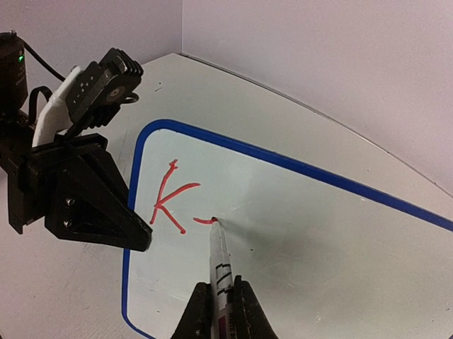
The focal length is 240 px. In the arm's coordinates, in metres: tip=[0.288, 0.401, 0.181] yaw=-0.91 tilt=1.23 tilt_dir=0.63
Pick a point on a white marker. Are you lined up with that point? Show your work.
White marker: at (224, 328)
Spot straight below the gripper: (227, 292)
Error right in the picture ≈ -0.003 m
Error up in the picture ≈ -0.018 m
Picture right, in the arm's axes = (cos(yaw), sin(yaw)) = (cos(-0.91), sin(-0.91)) = (0.614, -0.790)
Picture up, in the arm's axes = (-sin(yaw), cos(yaw)) = (0.790, 0.614)
Move = error right × picture right + error up × picture up = -0.003 × (0.614, -0.790) + (-0.018) × (0.790, 0.614) = (-0.016, -0.009) m
New position = tip + move = (0.288, 0.401) + (-0.016, -0.009) = (0.272, 0.392) m
Length of the move = √((-0.016)² + (-0.009)²) = 0.018 m
Lined up (within 0.02 m)? 0.018 < 0.02, so yes
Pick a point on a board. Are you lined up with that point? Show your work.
Board: at (334, 253)
Spot straight below the gripper: (227, 292)
Error right in the picture ≈ 0.066 m
Error up in the picture ≈ 0.025 m
Picture right, in the arm's axes = (cos(yaw), sin(yaw)) = (cos(-0.91), sin(-0.91)) = (0.614, -0.790)
Picture up, in the arm's axes = (-sin(yaw), cos(yaw)) = (0.790, 0.614)
Move = error right × picture right + error up × picture up = 0.066 × (0.614, -0.790) + 0.025 × (0.790, 0.614) = (0.060, -0.037) m
New position = tip + move = (0.288, 0.401) + (0.060, -0.037) = (0.348, 0.364) m
Length of the move = √(0.060² + (-0.037)²) = 0.070 m
Lined up (within 0.02 m)? 0.070 ≥ 0.02, so no
